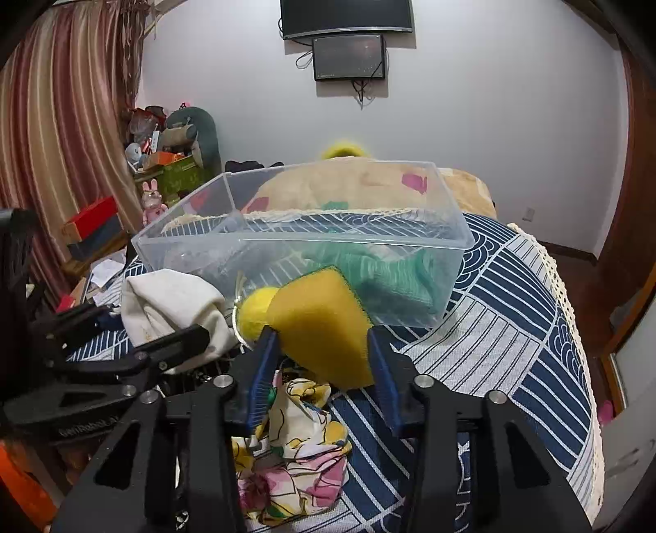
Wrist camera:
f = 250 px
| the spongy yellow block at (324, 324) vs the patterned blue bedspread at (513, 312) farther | The patterned blue bedspread |
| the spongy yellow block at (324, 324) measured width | 4.1 cm |
